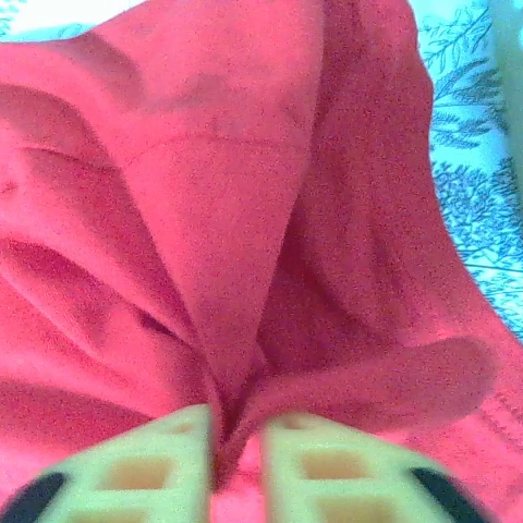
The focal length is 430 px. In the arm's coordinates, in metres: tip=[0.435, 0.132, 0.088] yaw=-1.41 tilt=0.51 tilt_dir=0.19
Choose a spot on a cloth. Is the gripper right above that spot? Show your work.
Cloth: pixel (239, 274)
Spot straight below the gripper: (236, 394)
Offset right in the picture ~ 0.002 m
Offset up in the picture ~ 0.035 m
Picture right, in the arm's axes = (cos(yaw), sin(yaw)) = (cos(-1.41), sin(-1.41)) = (0.160, -0.987)
Picture up, in the arm's axes = (-sin(yaw), cos(yaw)) = (0.987, 0.160)
Move = offset right * picture right + offset up * picture up = 0.002 * (0.160, -0.987) + 0.035 * (0.987, 0.160) = (0.035, 0.004) m
Goal = tip + move = (0.435, 0.132) + (0.035, 0.004) = (0.470, 0.136) m
Length of the move = sqrt(0.035**2 + 0.004**2) = 0.035 m
Lined up (within 0.02 m)? 0.035 >= 0.02, so no
